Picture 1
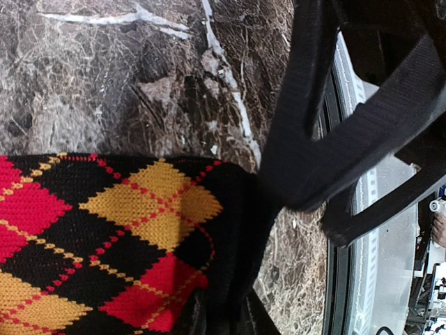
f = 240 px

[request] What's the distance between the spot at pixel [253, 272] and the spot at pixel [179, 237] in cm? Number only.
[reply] 3.3
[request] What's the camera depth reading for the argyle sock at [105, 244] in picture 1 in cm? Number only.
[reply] 7.1
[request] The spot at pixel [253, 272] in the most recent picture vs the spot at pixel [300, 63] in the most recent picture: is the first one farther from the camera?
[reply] yes
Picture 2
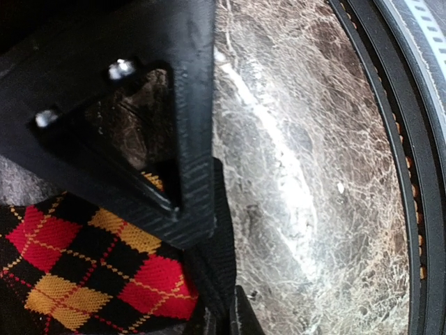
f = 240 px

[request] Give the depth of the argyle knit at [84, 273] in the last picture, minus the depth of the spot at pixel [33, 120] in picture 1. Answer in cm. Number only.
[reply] 3.0
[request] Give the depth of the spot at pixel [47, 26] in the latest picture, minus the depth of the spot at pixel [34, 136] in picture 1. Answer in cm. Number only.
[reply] -3.3
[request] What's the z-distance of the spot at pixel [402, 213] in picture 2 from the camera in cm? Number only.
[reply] 10.8
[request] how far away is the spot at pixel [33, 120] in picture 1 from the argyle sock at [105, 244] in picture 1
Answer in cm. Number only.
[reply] 5.0
